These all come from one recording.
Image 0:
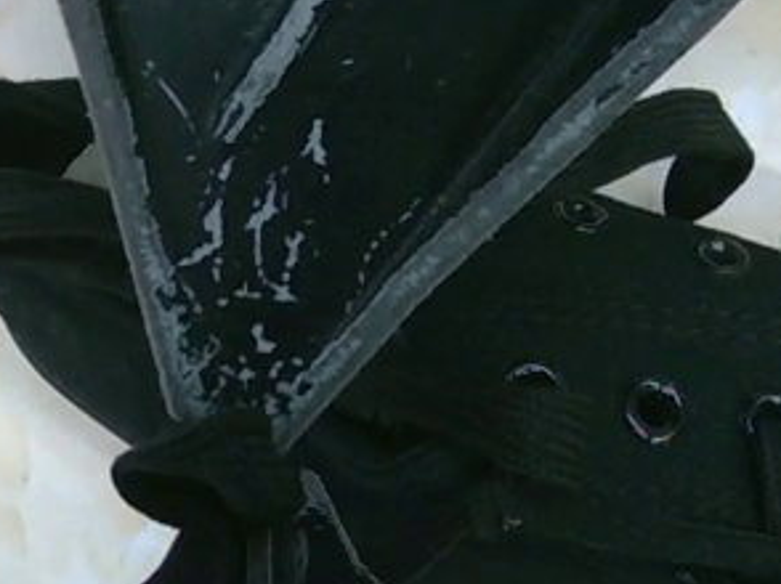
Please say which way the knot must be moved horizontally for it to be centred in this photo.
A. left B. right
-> B
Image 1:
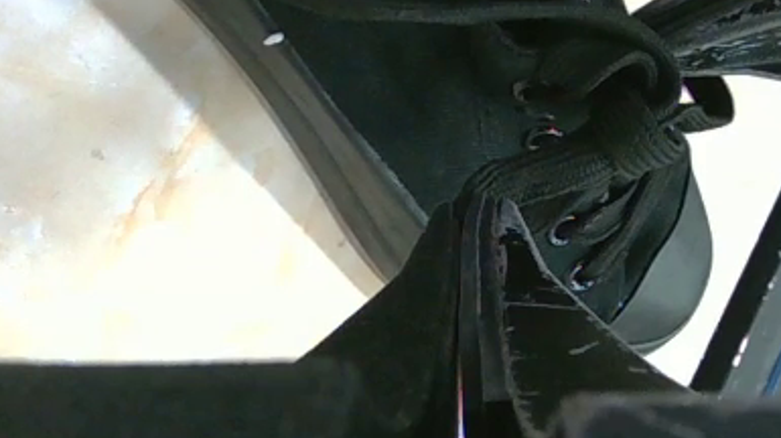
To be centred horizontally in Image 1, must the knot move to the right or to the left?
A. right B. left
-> B
